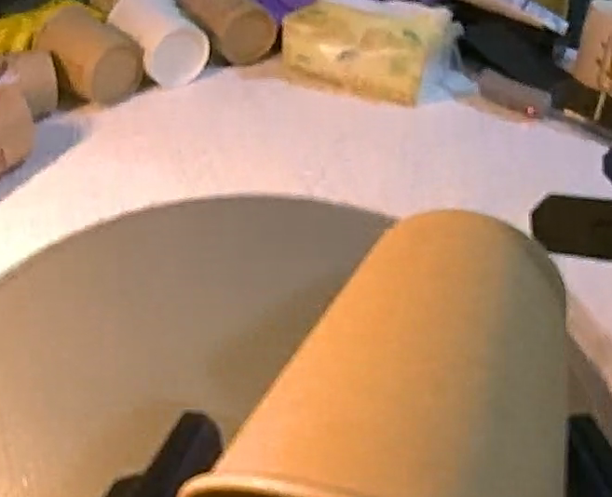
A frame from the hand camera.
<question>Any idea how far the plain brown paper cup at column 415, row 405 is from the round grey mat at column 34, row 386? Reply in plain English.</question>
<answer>The real-world distance between the plain brown paper cup at column 415, row 405 and the round grey mat at column 34, row 386 is approximately 0.193 metres.</answer>
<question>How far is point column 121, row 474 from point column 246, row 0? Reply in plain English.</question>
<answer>distance from point column 121, row 474 to point column 246, row 0 is roughly 0.402 metres</answer>
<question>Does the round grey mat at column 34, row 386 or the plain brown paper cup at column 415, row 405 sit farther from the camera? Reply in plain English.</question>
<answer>Comparing how far the round grey mat at column 34, row 386 and the plain brown paper cup at column 415, row 405 are from the camera, the farther is the round grey mat.</answer>
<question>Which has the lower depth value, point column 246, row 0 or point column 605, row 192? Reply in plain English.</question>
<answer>Comparing point column 246, row 0 and point column 605, row 192, the smaller distance from the camera belongs to point column 605, row 192.</answer>
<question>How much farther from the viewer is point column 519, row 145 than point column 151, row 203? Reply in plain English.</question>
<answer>Along the viewing axis, point column 519, row 145 lies beyond point column 151, row 203 by 0.060 metres.</answer>
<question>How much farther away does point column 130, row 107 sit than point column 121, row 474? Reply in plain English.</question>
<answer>How much farther point column 130, row 107 is than point column 121, row 474 from the camera: 0.236 metres.</answer>
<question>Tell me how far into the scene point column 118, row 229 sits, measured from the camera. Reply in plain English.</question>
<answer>Judging by eye, point column 118, row 229 is 0.299 metres from the camera.</answer>
